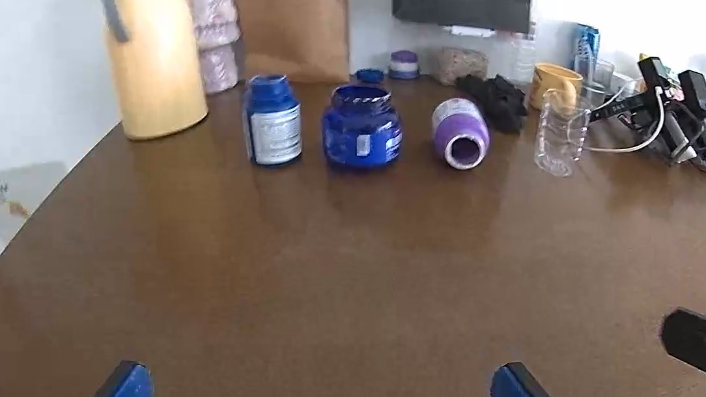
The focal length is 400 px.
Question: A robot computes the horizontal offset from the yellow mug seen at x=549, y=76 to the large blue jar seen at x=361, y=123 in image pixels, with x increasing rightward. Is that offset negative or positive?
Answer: Negative

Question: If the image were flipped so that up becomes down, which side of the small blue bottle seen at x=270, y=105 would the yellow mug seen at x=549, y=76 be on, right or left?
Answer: Right

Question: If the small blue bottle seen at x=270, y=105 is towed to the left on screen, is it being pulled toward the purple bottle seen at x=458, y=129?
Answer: No

